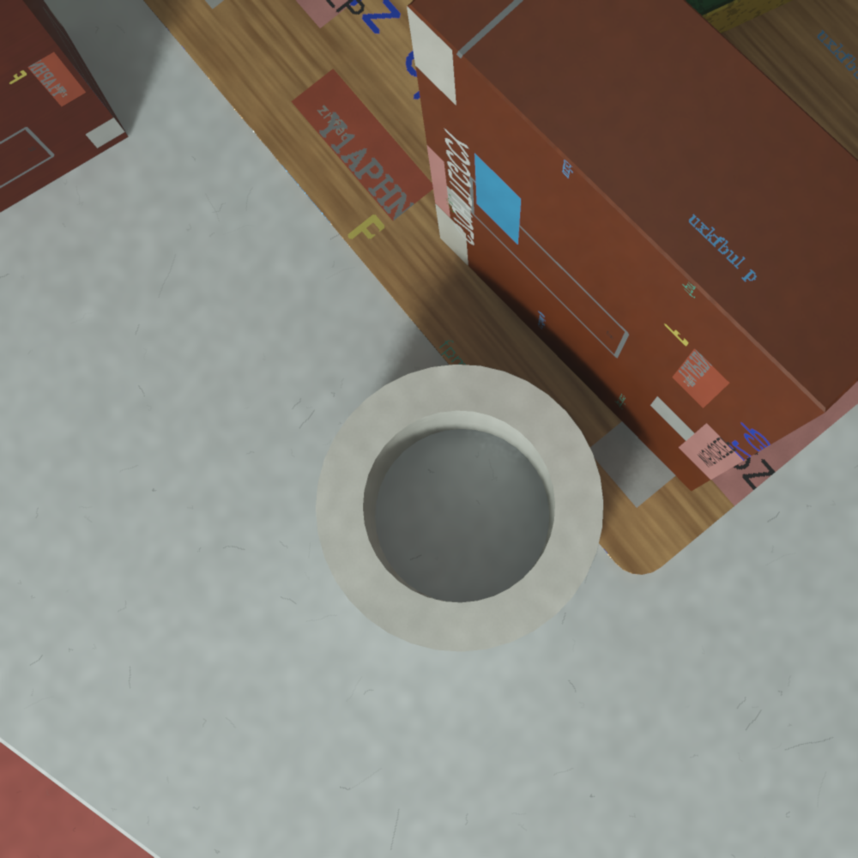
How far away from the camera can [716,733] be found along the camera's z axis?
19.11 inches

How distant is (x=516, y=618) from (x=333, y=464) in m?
0.094

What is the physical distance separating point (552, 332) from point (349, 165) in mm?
129

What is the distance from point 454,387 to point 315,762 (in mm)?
172

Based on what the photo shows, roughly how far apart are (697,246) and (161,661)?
0.311m

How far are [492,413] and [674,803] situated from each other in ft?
0.595

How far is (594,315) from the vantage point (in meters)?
0.408

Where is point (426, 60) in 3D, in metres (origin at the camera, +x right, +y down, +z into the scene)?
(-0.001, -0.109, 0.343)

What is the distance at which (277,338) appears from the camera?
1.713 ft

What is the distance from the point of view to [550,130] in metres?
0.312

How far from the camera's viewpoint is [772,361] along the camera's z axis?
30.0cm

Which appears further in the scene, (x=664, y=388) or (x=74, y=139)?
(x=74, y=139)

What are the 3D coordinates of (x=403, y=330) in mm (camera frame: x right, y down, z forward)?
(-11, -44, 519)

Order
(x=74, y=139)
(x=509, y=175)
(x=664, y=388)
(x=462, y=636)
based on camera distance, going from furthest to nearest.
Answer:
(x=74, y=139) > (x=462, y=636) > (x=664, y=388) > (x=509, y=175)

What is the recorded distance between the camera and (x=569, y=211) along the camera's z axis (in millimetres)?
342

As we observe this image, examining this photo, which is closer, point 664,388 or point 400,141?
point 664,388

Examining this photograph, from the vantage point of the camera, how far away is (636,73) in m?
0.313

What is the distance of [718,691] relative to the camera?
0.488m

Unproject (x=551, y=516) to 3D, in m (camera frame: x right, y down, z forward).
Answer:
(0.051, 0.036, 0.482)

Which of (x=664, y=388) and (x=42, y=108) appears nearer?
(x=664, y=388)

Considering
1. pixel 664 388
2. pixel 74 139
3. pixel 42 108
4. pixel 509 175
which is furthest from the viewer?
pixel 74 139

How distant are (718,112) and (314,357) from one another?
0.252 meters

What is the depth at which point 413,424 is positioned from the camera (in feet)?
1.531
